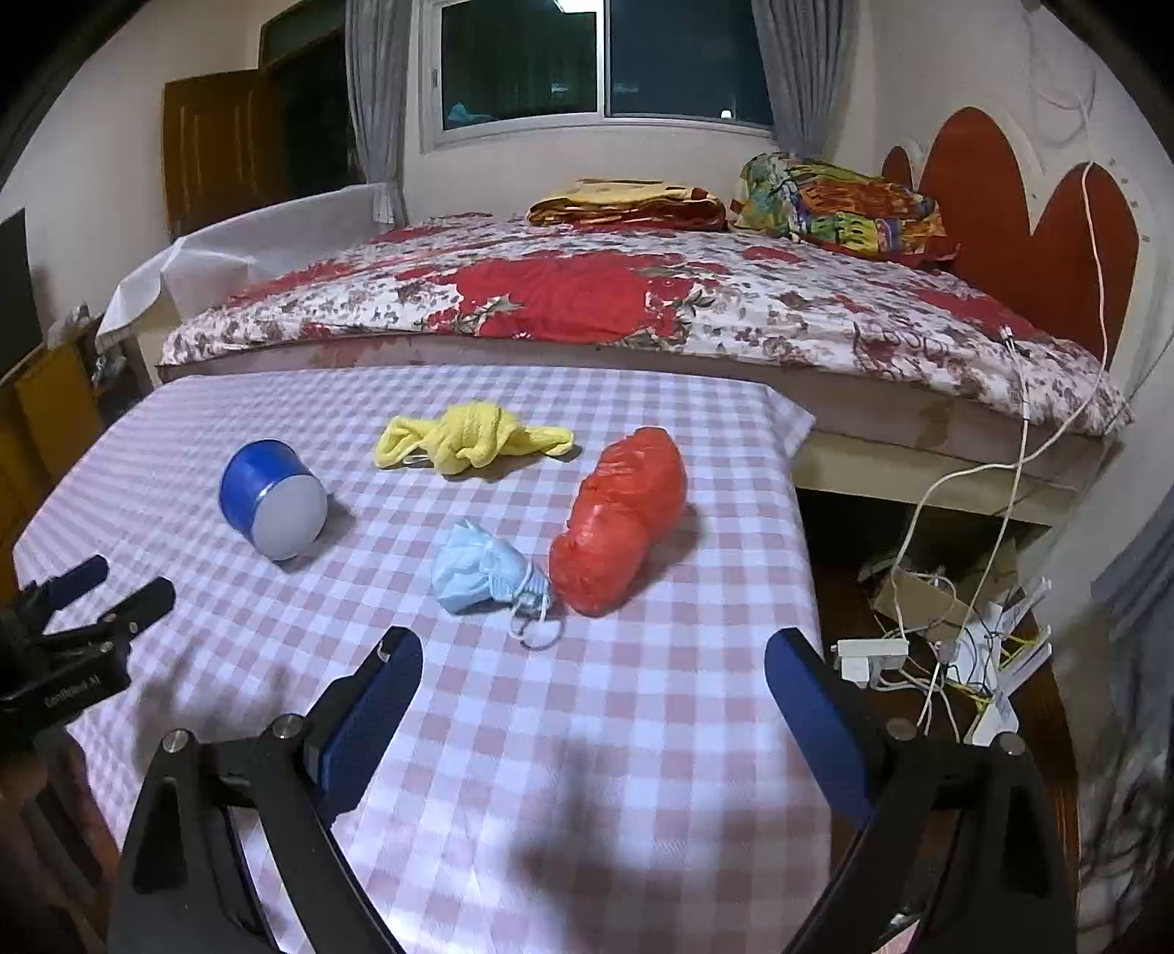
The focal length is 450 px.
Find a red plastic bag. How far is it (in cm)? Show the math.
Location: (629, 501)
Endpoints: (564, 599), (671, 441)
Size in pixels = sqrt((671 - 564)^2 + (599 - 441)^2) = 191 px
True size ≈ 10.2 cm
Distance from the camera = focal length * true size / size in pixels = 450 * 10.2 / 191 = 24.0 cm
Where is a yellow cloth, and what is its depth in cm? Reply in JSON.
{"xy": [478, 432], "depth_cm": 32.4}
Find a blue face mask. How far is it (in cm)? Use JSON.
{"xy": [478, 568], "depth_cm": 23.7}
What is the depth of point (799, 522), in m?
0.299
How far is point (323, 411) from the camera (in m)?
0.454
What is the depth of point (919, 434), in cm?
48.0
